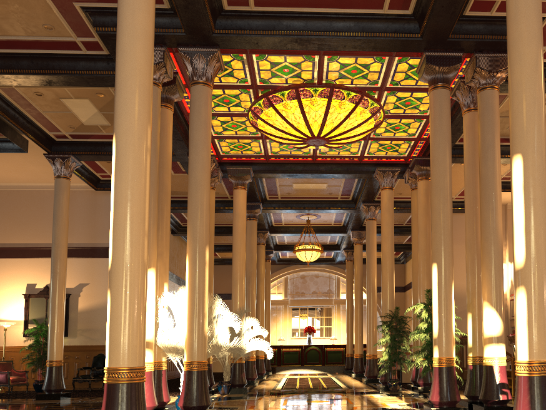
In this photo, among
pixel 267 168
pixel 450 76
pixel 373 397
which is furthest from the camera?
pixel 267 168

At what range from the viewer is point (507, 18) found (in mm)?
5866

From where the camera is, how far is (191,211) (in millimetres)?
8900

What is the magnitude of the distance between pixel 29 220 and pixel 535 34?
1596cm

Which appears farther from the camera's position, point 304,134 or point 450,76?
point 304,134

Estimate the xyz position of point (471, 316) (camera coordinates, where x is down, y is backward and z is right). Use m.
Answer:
(1.90, -9.05, 3.50)

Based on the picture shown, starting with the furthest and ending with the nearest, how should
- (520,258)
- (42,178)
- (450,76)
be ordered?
(42,178) → (450,76) → (520,258)

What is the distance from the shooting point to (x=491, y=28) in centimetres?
890

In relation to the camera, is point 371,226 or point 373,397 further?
point 371,226

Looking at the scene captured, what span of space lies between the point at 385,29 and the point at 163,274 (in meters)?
5.33

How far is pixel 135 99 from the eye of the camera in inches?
222

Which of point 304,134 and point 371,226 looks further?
point 371,226

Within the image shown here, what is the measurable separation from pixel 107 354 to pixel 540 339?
408cm

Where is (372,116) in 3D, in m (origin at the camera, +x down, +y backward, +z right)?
(-1.83, -11.75, 2.06)

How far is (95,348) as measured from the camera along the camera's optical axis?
16644 millimetres

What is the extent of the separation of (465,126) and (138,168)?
665 centimetres

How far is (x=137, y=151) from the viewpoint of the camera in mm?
5517

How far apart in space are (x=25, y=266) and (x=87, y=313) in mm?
2393

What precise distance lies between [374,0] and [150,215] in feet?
15.3

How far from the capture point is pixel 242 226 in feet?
47.8

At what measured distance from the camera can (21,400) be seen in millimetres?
12871

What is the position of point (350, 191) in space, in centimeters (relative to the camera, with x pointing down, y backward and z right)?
(-43, -1790, 252)

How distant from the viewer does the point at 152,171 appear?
9129 mm
